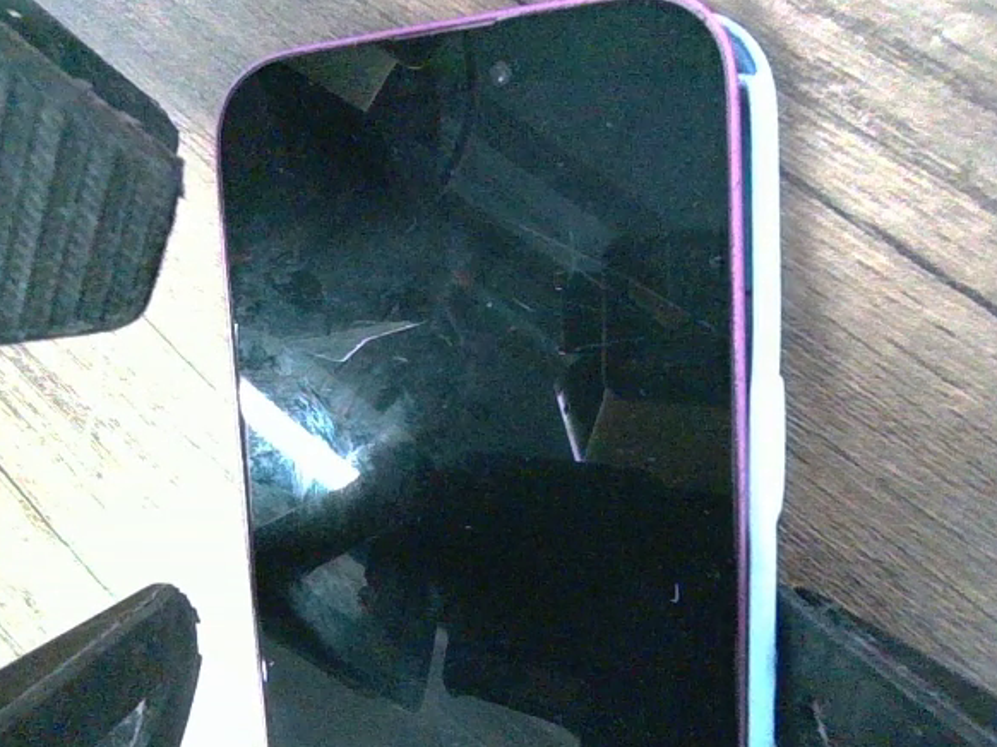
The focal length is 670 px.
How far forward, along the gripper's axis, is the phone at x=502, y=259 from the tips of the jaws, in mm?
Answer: 12 mm.
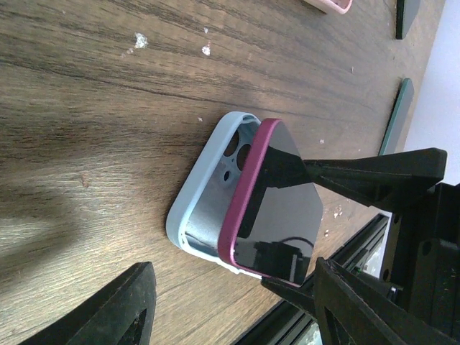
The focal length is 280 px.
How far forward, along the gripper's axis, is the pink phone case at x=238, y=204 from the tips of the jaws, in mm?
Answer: 29 mm.
